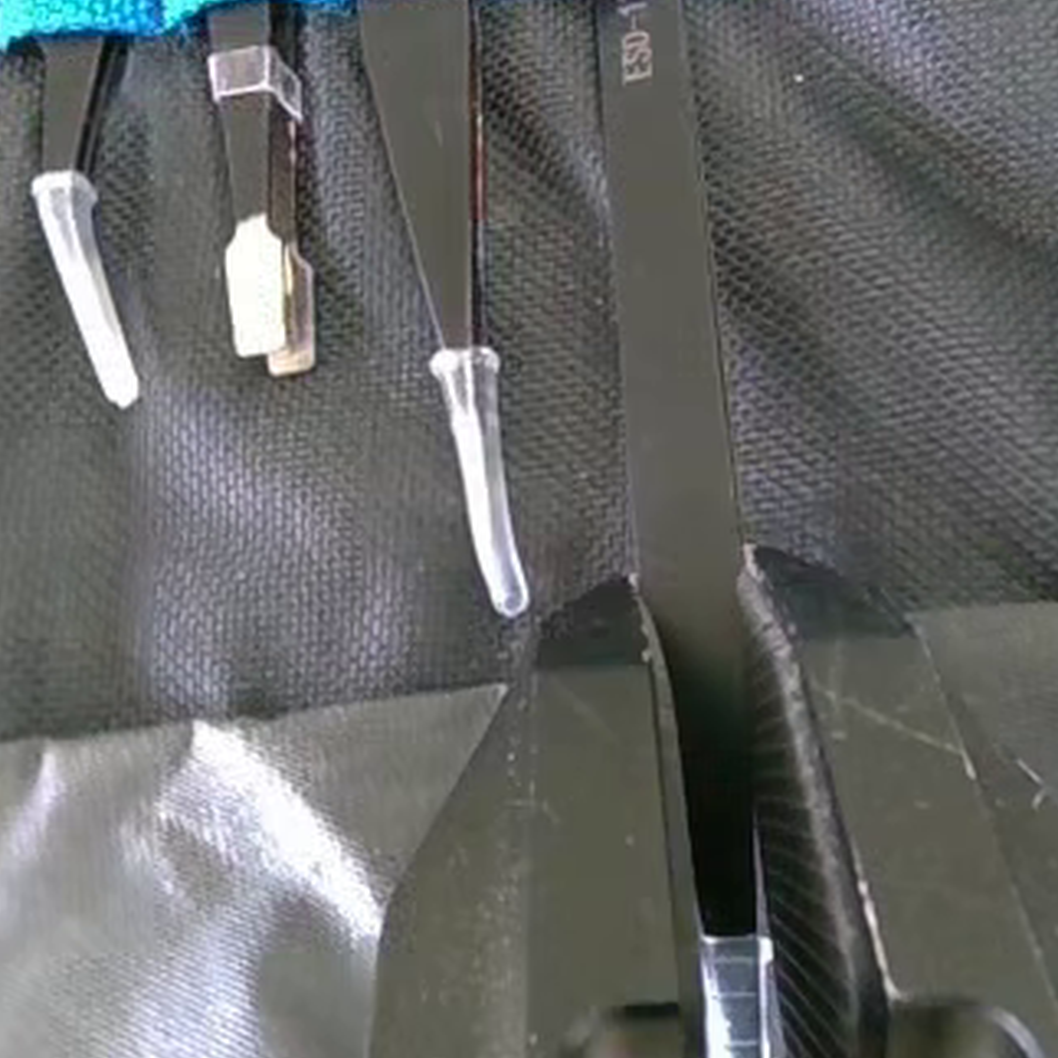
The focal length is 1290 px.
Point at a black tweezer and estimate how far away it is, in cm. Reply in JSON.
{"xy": [73, 63], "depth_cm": 13.2}
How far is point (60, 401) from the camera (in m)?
0.128
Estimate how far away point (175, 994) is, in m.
0.112
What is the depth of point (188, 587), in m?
0.122
